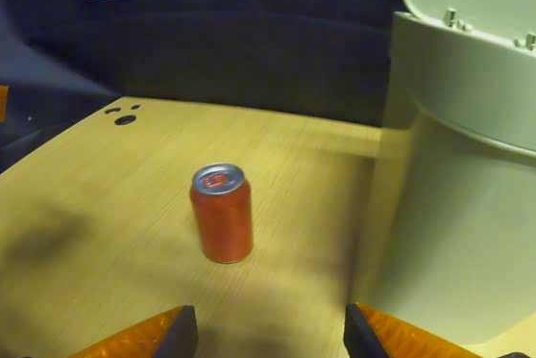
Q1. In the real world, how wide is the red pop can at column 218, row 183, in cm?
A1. about 5.5 centimeters

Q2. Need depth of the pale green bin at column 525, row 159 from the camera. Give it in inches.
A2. about 4.0 inches

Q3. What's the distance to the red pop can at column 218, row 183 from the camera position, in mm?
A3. about 297 millimeters

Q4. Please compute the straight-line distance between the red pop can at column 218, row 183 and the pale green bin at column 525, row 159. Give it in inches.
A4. about 10.1 inches

